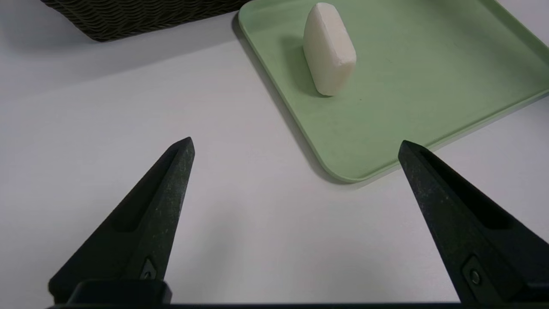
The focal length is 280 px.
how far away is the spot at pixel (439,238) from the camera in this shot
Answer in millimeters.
Roughly 94 mm.
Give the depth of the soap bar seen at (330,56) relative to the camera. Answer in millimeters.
Roughly 270 mm.
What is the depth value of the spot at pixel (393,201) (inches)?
Roughly 10.7 in.
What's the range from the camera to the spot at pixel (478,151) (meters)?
Roughly 0.307 m.
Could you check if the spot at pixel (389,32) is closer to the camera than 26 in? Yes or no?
Yes.
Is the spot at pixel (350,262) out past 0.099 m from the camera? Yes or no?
Yes.
